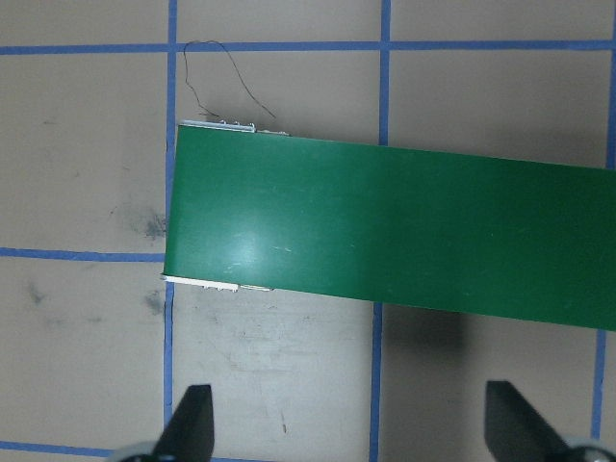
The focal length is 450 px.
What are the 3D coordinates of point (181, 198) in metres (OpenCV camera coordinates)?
(-0.131, -0.032, 0.446)

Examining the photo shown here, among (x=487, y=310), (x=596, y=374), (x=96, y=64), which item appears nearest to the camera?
(x=487, y=310)

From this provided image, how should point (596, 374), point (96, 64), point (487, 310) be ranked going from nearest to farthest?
point (487, 310) < point (596, 374) < point (96, 64)

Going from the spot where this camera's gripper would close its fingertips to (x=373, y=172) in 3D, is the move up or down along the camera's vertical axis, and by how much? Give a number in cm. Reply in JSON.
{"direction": "up", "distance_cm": 11.5}

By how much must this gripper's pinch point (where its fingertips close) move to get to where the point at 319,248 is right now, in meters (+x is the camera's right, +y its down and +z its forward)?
(-0.005, -0.040, 0.277)

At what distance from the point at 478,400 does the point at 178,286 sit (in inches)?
14.34

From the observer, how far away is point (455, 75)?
0.487 metres

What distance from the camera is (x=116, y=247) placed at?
524 mm

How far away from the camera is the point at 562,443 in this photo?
11.0 centimetres

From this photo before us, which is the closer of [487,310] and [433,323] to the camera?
[487,310]

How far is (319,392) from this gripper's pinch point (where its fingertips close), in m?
0.372

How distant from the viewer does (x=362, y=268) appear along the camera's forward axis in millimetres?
435

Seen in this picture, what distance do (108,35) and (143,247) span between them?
0.824ft

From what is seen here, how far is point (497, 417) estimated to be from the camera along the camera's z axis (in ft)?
0.447

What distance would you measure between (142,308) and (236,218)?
0.181 meters

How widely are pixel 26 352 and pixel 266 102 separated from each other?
16.43 inches

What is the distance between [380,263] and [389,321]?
3.92 inches

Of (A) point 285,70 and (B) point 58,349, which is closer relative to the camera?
(A) point 285,70

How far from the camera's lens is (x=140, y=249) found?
0.522 metres

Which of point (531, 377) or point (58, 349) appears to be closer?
point (531, 377)

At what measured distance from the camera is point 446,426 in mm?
499

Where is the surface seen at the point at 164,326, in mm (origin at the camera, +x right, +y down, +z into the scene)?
(-174, 113, 523)

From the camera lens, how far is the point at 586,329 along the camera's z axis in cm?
48.2

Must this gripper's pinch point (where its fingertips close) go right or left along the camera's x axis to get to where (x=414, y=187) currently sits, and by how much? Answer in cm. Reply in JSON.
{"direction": "right", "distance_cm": 8.7}

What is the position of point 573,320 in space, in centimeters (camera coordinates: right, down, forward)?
(24.8, 8.6, 42.2)

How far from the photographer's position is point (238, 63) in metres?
0.506

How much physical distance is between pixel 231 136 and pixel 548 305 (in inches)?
13.63
